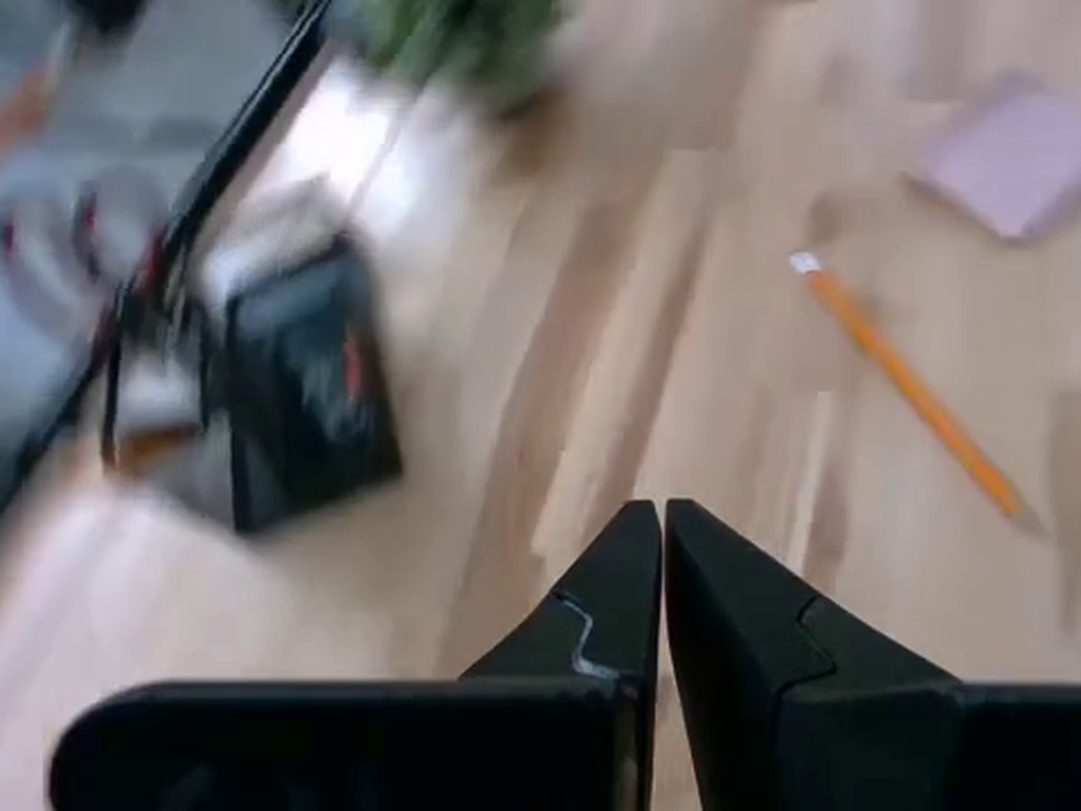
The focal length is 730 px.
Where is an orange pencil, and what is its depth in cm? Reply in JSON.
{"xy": [989, 476], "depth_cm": 33.0}
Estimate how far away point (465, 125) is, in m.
0.55
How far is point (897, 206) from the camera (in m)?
0.41
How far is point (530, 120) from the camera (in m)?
0.53
